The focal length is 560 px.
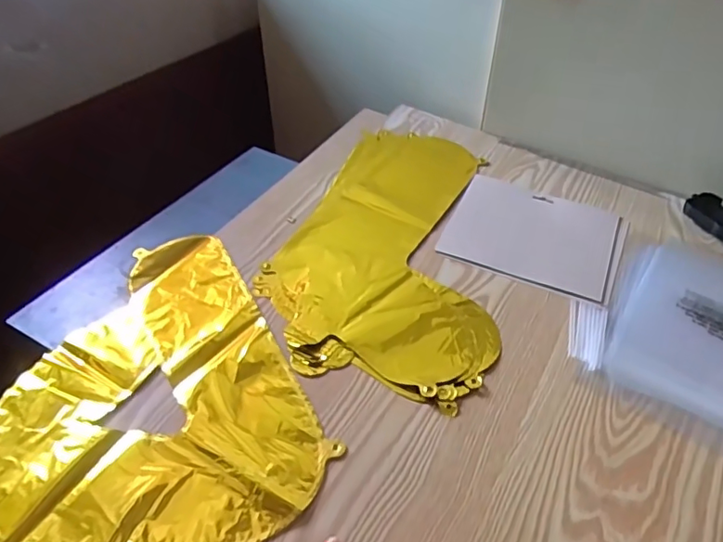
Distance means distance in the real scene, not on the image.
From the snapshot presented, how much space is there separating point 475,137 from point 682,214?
0.304m

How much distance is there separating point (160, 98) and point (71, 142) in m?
0.196

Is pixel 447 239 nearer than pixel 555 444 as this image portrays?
No

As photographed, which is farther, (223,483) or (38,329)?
(38,329)

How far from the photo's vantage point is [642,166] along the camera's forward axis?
0.766 m

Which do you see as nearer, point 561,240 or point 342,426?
point 342,426

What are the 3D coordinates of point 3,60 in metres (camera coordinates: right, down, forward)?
(-0.538, -0.316, 0.872)

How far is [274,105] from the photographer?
3.800 ft

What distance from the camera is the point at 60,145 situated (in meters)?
1.010

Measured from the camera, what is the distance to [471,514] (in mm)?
438

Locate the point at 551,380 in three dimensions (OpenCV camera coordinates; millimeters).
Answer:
(182, 104, 528)

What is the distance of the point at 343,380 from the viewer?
1.738 feet

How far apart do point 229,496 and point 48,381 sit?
0.706 ft

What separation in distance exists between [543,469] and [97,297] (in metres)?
0.498

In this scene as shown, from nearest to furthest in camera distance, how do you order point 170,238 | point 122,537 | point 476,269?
point 122,537, point 476,269, point 170,238

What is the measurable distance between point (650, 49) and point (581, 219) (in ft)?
0.754

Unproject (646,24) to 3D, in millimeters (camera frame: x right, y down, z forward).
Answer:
(353, -305, 680)

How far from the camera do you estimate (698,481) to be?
456 millimetres

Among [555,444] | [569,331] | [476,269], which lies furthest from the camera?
[476,269]

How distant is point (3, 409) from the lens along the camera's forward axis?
50.5 cm

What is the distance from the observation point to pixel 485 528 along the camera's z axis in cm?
43.0

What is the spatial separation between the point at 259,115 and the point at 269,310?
81.5 cm

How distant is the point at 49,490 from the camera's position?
45.5 cm
